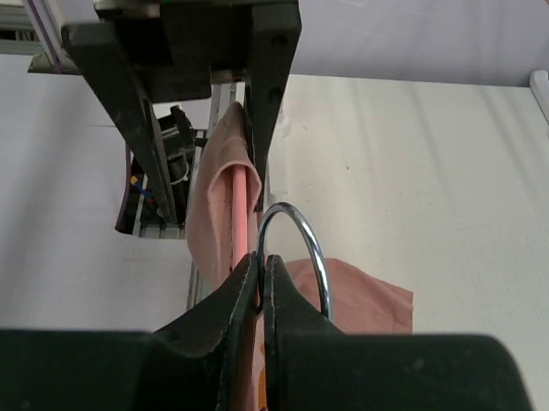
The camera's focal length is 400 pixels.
Q: Can you tell how far the spot at pixel <514, 319> is from the camera? Round it. Write numbers in words.
A: twenty-two inches
Q: is the spot at pixel <512, 207> behind the spot at pixel <294, 266> depth-wise
(yes/no)
A: yes
Q: How much is the distance from the spot at pixel <294, 266> to the spot at pixel <63, 117>? Round it. Write numbers in words.
A: twenty inches
Q: what depth is the spot at pixel <63, 117> at
Round it. Write numbers in words.
A: twenty-nine inches
Q: quick check: the spot at pixel <381, 128> or the spot at pixel <434, 224> closer to cam?
A: the spot at pixel <434, 224>
Q: Does the spot at pixel <413, 172> sit beyond the 60 inches mark from the camera? (yes/no)
A: no
Q: How far off is the spot at pixel <514, 319> from the spot at pixel <413, 172>? Round it. Write numbers in words.
A: eleven inches
